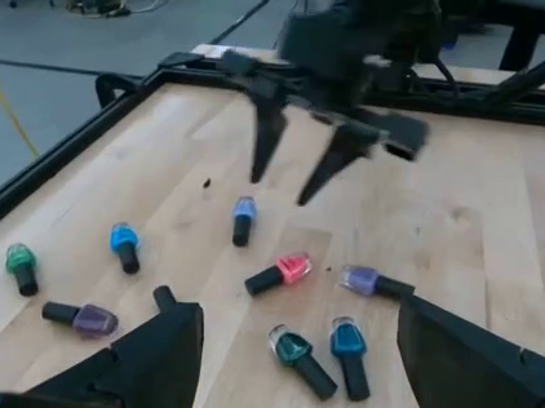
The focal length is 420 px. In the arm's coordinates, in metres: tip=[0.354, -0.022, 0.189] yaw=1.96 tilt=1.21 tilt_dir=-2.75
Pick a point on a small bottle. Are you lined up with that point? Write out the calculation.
Small bottle: pixel (92, 320)
Where the gripper would land if lowered straight down: below the picture
Offset right in the picture ≈ -0.144 m
Offset up in the picture ≈ 0.135 m
Picture right, in the arm's axes = (cos(yaw), sin(yaw)) = (cos(1.96), sin(1.96)) = (-0.379, 0.925)
Picture up, in the arm's axes = (-sin(yaw), cos(yaw)) = (-0.925, -0.379)
Move = offset right · picture right + offset up · picture up = -0.144 · (-0.379, 0.925) + 0.135 · (-0.925, -0.379) = (-0.070, -0.184) m
New position = tip + move = (0.354, -0.022) + (-0.070, -0.184) = (0.284, -0.206) m
Distance to move = √((-0.070)² + (-0.184)²) = 0.197 m
Lined up (within 0.02 m)? 0.197 ≥ 0.02, so no
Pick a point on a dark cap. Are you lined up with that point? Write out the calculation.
Dark cap: pixel (57, 311)
Where the gripper would land if lowered straight down: below the picture
Offset right in the picture ≈ -0.175 m
Offset up in the picture ≈ 0.144 m
Picture right, in the arm's axes = (cos(yaw), sin(yaw)) = (cos(1.96), sin(1.96)) = (-0.379, 0.925)
Picture up, in the arm's axes = (-sin(yaw), cos(yaw)) = (-0.925, -0.379)
Move = offset right · picture right + offset up · picture up = -0.175 · (-0.379, 0.925) + 0.144 · (-0.925, -0.379) = (-0.067, -0.216) m
New position = tip + move = (0.354, -0.022) + (-0.067, -0.216) = (0.287, -0.238) m
Distance to move = √((-0.067)² + (-0.216)²) = 0.226 m
Lined up (within 0.02 m)? 0.226 ≥ 0.02, so no
